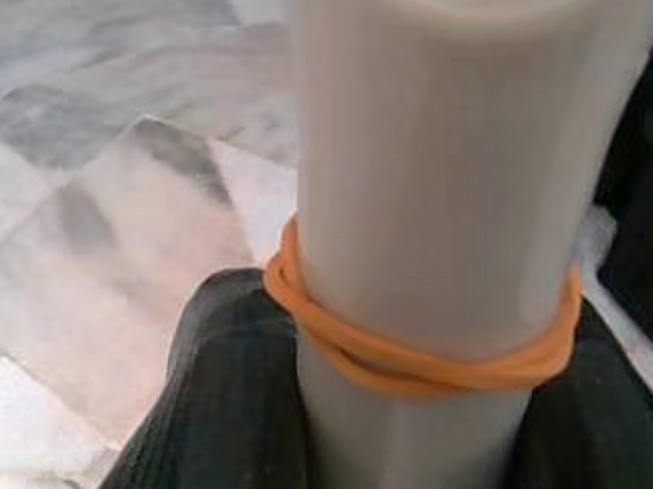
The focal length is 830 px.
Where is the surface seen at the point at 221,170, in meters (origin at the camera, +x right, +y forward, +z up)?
(-0.148, 1.151, 0.103)

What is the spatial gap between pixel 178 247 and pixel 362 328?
101.1 cm

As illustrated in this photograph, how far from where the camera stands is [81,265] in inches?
40.48

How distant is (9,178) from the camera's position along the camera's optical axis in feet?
3.699

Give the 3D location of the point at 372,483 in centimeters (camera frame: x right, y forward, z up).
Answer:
(0.4, 7.0, -2.1)

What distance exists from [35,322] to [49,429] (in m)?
0.148

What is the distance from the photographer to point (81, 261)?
3.390 ft

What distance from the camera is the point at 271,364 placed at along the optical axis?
72 millimetres

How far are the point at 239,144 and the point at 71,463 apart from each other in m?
0.520

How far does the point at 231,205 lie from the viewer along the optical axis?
1.106 meters

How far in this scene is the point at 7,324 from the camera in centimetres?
96.7

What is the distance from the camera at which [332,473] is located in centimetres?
7.1

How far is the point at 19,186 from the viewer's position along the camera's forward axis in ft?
3.672

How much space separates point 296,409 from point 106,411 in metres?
0.876

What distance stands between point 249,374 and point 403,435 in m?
0.014

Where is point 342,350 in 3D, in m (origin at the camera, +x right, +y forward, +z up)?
(0.001, 0.062, -0.008)

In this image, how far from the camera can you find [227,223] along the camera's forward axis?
3.553ft
